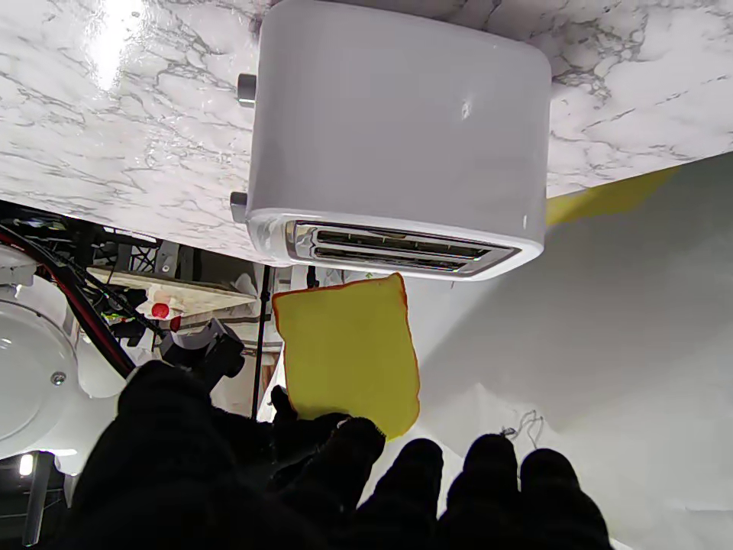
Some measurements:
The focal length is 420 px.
> If I drew a straight line from the toaster at pixel (396, 145) to pixel (558, 376), how long would it be (centimetres)?
Around 59.5 cm, point to point.
> From the camera, how far is the toaster at pixel (396, 145) (centimetres)?
The depth is 27.7 cm.
> Depth to pixel (447, 247), please. Report lengths in centimetres.
It's about 31.7 cm away.
